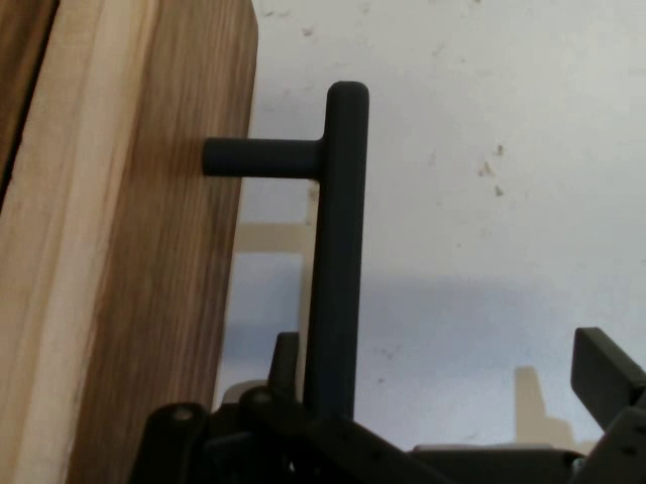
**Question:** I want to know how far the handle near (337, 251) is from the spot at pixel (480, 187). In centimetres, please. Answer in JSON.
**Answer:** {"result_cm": 12.1}

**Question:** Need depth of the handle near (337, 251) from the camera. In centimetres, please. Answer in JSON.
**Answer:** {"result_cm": 16.7}

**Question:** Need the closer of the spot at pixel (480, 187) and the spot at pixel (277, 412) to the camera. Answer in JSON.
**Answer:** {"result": "spot at pixel (277, 412)"}

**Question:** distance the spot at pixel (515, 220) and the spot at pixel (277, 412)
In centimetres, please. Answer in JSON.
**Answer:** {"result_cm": 17.0}

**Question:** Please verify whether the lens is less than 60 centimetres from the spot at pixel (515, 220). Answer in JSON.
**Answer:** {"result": true}

